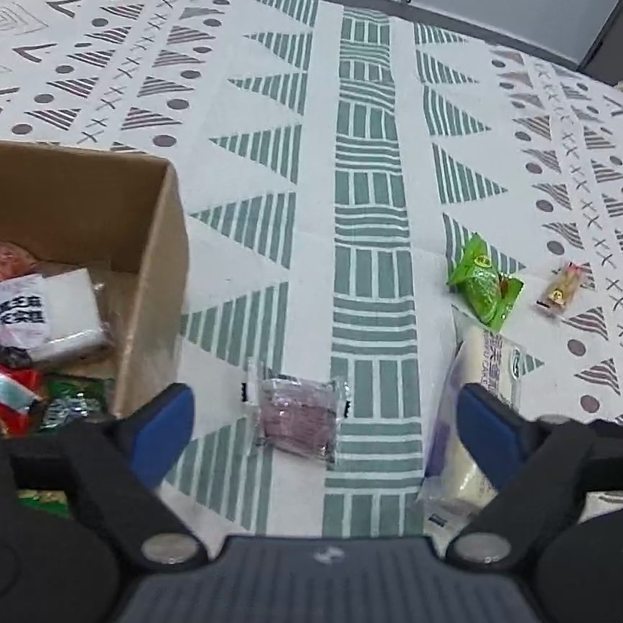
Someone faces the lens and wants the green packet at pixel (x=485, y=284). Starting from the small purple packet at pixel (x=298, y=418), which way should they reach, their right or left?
left
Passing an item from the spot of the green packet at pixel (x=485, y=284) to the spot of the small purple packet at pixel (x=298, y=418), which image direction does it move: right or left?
left
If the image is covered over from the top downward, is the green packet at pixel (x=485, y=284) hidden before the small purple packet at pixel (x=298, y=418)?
yes
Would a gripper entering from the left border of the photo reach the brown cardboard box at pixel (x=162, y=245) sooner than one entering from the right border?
yes
